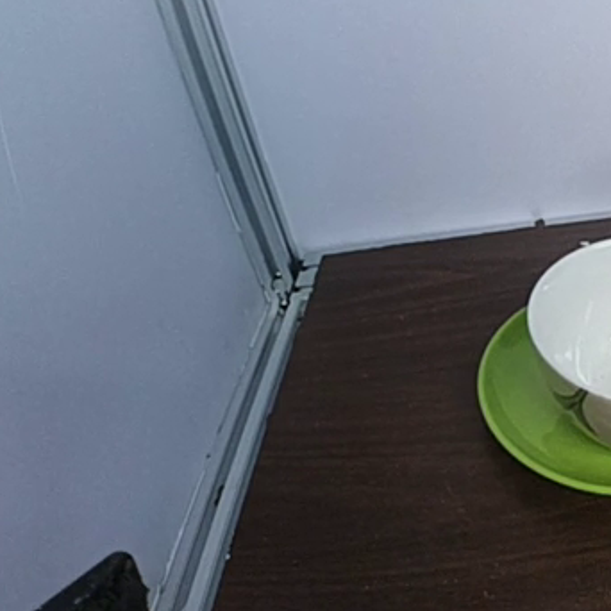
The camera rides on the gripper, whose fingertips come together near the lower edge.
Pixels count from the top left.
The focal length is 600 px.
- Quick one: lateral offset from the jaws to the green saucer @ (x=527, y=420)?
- Right: 0.065 metres.
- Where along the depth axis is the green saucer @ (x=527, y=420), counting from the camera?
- Approx. 0.284 metres.
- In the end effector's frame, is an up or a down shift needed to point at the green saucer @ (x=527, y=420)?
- Down.
